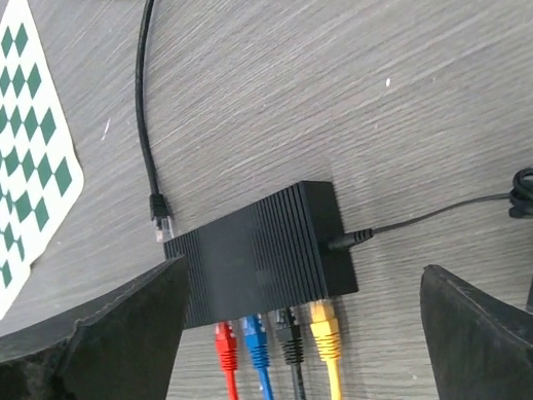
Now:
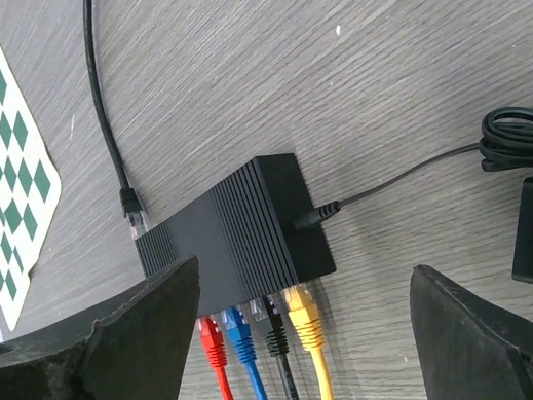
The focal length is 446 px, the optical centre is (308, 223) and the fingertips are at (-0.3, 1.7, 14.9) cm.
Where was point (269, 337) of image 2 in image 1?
[287, 346]
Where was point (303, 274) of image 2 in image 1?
[330, 290]
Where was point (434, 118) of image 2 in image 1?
[466, 168]
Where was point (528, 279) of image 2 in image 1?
out of view
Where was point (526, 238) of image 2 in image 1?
out of view
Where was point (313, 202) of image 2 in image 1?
[345, 227]
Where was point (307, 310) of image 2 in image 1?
[329, 323]
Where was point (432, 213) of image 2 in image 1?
[455, 249]
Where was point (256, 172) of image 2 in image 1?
[300, 194]
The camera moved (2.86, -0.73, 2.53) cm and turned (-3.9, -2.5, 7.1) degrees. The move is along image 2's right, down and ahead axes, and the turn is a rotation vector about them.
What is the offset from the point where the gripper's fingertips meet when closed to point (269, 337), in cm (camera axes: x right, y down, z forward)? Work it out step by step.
Same point in image 1: (287, 346)
Lens distortion: small
With the camera's turn undone = (287, 346) rotated by (3.9, 2.5, -7.1) degrees = (320, 314)
Shift in x = 320 - 269 = 51 px
Pixels from centre = 320 - 308 = 12 px
Depth = (focal length · move right - pixels from centre · move ahead) / shift = (446 · 2.86 - 12 · 2.53) / 51 = (1275.56 - 30.36) / 51 = 1245.2 / 51 = 24.4 cm
Right of the camera = (x - centre x) · depth / focal length = (269 - 308) · 24.4 / 446 = -2.1 cm
Down from the camera = (y - centre y) · depth / focal length = (337 - 223) · 24.4 / 446 = 6.2 cm
From the fingertips = (right, down, depth) - fingertips = (-2.1, 6.2, 24.4) - (-0.3, 1.7, 14.9) = (-1.8, 4.5, 9.5) cm
Between the fingers? no
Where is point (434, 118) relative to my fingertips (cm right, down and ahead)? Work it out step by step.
Same point in image 1: (466, 168)
Lens distortion: small
With the camera's turn undone = (466, 168) rotated by (3.9, 2.5, -7.1) degrees = (480, 115)
Shift in x = 480 - 434 = 46 px
Pixels from centre = 480 - 308 = 172 px
Depth = (focal length · move right - pixels from centre · move ahead) / shift = (446 · 2.86 - 172 · 2.53) / 46 = (1275.56 - 435.16) / 46 = 840.4 / 46 = 18.3 cm
Right of the camera = (x - centre x) · depth / focal length = (434 - 308) · 18.3 / 446 = 5.2 cm
Down from the camera = (y - centre y) · depth / focal length = (118 - 223) · 18.3 / 446 = -4.3 cm
From the fingertips = (right, down, depth) - fingertips = (5.2, -4.3, 18.3) - (-0.3, 1.7, 14.9) = (5.5, -6.0, 3.4) cm
Between the fingers? no
